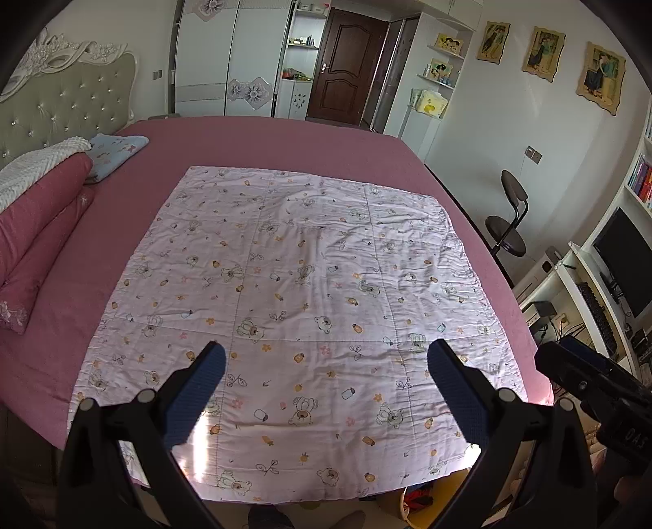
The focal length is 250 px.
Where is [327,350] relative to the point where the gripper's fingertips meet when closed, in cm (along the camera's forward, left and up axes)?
(35.8, -0.2, -11.9)

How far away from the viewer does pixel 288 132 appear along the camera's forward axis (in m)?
1.28

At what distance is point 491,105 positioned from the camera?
1.60 metres

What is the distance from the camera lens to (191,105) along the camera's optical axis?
1932 mm

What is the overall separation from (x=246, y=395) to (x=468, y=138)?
2.81 m

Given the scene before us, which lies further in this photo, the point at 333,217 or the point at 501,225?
the point at 501,225

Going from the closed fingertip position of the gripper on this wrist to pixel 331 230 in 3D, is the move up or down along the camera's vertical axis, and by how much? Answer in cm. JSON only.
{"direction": "up", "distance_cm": 16.1}

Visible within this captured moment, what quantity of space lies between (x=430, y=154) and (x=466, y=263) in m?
2.56

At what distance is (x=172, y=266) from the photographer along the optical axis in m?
0.55

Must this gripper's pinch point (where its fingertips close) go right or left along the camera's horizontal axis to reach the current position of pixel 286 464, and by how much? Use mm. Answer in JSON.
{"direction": "left", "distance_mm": 65}

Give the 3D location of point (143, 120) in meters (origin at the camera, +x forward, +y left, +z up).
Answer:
(1.267, 1.418, 1.187)

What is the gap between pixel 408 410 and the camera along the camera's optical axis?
0.42 m

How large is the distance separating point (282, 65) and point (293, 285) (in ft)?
8.29

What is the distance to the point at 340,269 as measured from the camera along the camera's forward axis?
0.64m

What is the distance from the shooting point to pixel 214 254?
0.60m

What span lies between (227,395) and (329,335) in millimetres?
239

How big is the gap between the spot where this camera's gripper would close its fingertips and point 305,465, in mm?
337

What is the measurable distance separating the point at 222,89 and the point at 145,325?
259.2 centimetres

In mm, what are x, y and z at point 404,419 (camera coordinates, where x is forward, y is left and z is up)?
(406, -149, -281)

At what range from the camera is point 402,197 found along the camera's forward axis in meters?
0.95

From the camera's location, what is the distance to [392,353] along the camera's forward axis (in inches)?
19.97

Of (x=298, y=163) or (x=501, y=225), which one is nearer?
(x=298, y=163)

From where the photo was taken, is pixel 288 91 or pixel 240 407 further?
pixel 288 91

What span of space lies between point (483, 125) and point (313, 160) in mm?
1974

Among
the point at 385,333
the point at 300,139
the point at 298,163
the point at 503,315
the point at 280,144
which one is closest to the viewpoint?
the point at 385,333

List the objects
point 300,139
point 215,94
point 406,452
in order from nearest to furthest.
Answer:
point 406,452 < point 300,139 < point 215,94

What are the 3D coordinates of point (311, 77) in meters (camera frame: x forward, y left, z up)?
(2.315, 0.172, 2.351)
